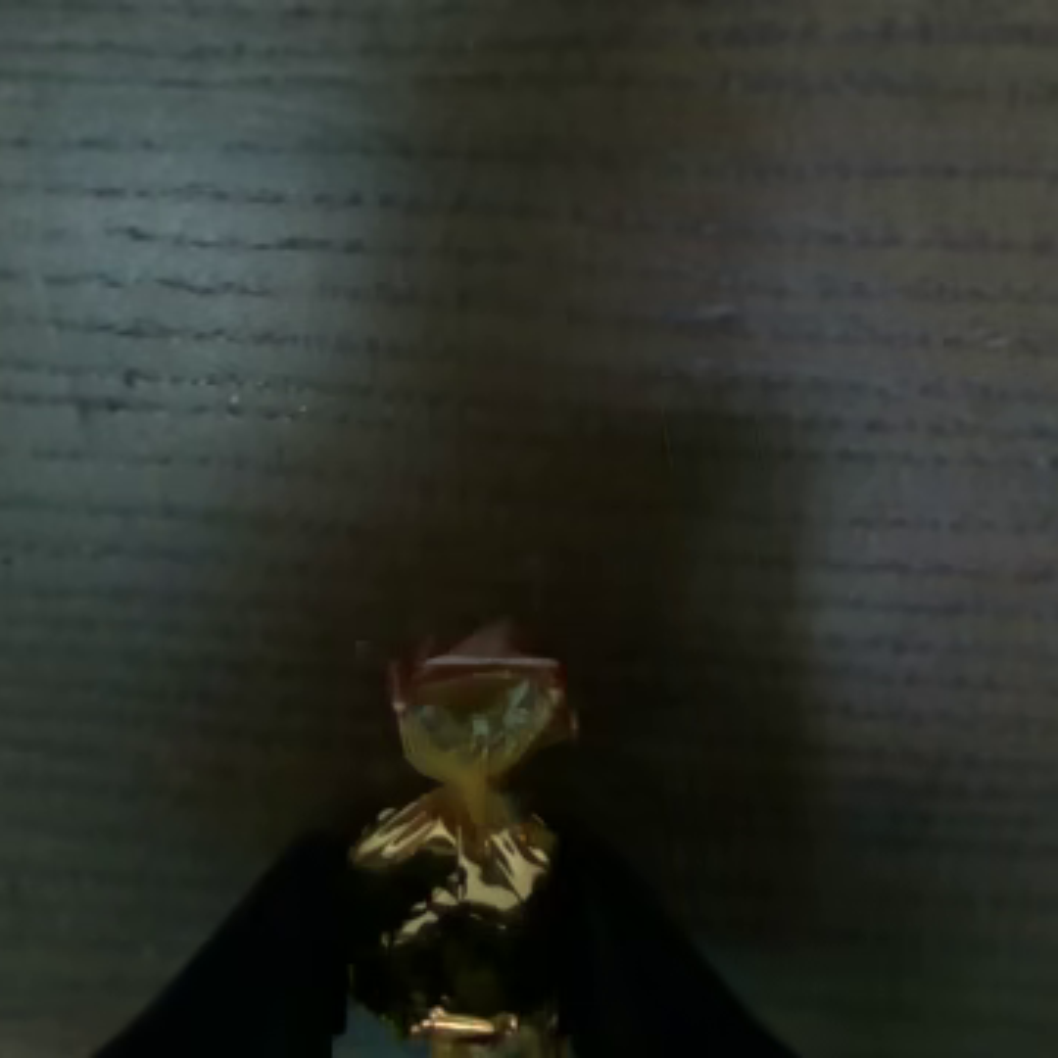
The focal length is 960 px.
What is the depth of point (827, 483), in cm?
8.6
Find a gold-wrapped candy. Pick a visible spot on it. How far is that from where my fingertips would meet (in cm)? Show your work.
Where the fingertips would meet: pixel (478, 823), depth ≈ 9.8 cm
Gold-wrapped candy: pixel (451, 971), depth ≈ 8.1 cm
Forward = object depth - fingertip depth = 8.1 - 9.8 = -1.7 cm
Right of the fingertips ≈ -0.2 cm
Down from the fingertips ≈ 0.8 cm
Straight-line distance = √(forward² + right² + down²) = √((-1.7)² + (-0.2)² + 0.8²) = 1.9 cm
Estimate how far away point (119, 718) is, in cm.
9.5
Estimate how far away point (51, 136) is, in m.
0.083
